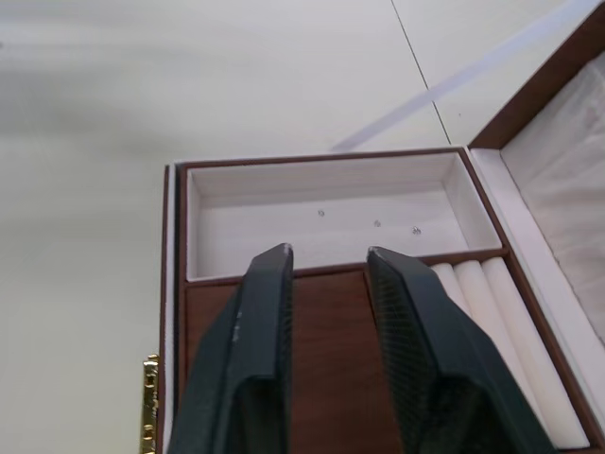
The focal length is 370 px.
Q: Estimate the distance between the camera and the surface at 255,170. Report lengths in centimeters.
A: roughly 20.3 cm
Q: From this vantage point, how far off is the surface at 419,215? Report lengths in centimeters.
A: roughly 22.7 cm
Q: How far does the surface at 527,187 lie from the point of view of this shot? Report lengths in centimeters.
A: roughly 20.4 cm
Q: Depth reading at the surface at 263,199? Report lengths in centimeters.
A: roughly 22.2 cm
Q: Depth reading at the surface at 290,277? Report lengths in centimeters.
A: roughly 8.2 cm
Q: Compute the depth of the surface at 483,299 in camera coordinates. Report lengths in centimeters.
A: roughly 16.8 cm
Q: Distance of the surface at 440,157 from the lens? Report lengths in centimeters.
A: roughly 21.9 cm
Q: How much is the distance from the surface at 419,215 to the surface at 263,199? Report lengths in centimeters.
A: roughly 9.6 cm
